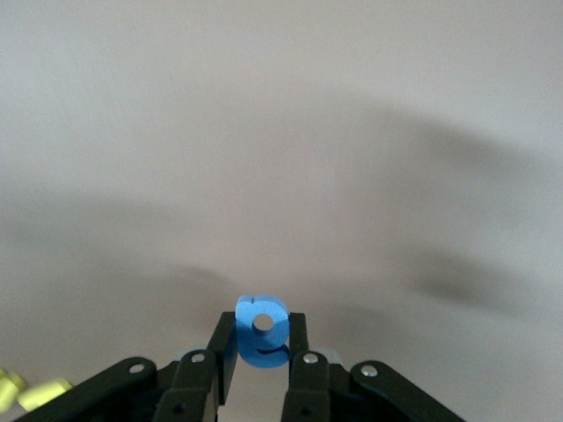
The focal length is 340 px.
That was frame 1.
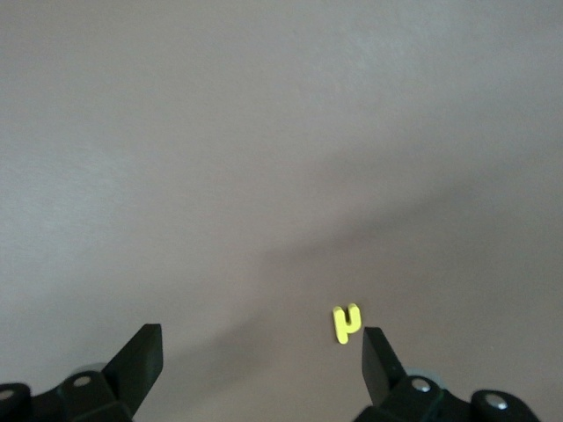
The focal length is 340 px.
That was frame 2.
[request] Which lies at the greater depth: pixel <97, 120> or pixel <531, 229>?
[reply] Pixel <531, 229>
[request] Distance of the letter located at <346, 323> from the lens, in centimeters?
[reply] 32 cm
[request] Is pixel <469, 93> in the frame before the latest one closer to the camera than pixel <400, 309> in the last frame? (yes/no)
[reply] Yes
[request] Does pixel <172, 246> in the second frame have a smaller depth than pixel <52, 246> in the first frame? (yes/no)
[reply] No
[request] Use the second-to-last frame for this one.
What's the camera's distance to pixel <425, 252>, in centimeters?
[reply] 29 cm
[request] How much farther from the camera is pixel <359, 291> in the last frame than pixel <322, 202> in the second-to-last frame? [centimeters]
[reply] 5 cm
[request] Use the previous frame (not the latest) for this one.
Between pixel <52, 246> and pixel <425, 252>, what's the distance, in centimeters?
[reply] 29 cm
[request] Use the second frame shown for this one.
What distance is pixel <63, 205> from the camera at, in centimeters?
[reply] 28 cm
